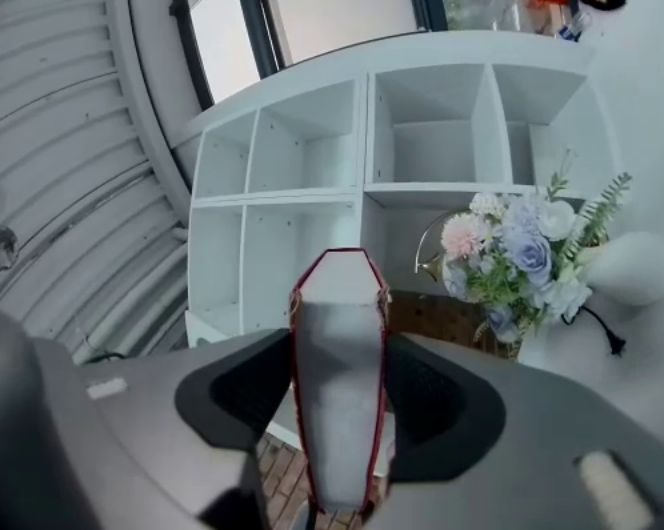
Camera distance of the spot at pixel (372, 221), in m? 0.437 m
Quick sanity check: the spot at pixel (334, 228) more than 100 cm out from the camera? No
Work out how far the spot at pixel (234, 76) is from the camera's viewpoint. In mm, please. 921 mm
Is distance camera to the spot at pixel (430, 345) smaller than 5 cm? No
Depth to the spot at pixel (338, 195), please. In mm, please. 383 mm
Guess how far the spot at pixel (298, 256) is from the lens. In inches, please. 28.9 in
